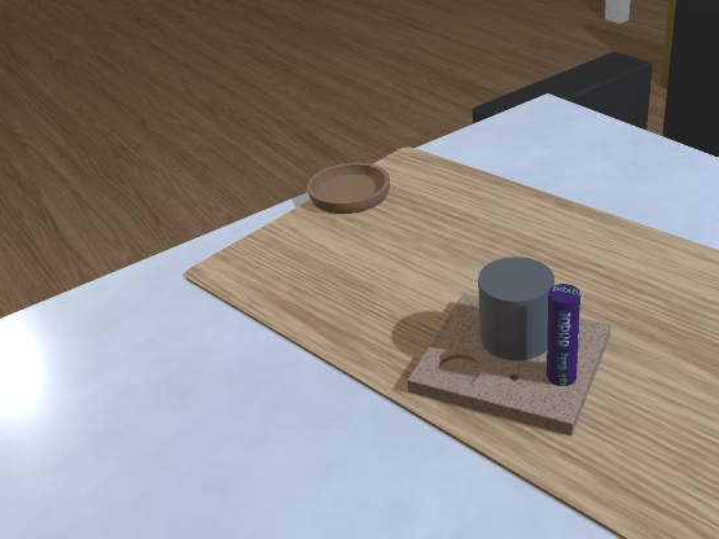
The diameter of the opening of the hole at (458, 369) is 0.025m.
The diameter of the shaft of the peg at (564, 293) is 0.017m.
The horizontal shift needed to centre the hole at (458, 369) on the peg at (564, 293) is 0.057m.
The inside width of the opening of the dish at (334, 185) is 0.060m.
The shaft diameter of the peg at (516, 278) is 0.043m.
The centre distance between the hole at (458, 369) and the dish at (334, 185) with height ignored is 0.238m.
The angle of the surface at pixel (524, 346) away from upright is 0°.
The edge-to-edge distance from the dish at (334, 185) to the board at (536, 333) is 0.141m.
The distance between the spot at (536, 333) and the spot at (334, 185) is 0.268m.
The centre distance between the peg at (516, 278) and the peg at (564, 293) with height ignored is 0.042m.
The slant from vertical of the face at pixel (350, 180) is 88°.
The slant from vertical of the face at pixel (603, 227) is 90°.
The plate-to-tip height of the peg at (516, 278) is 0.043m.
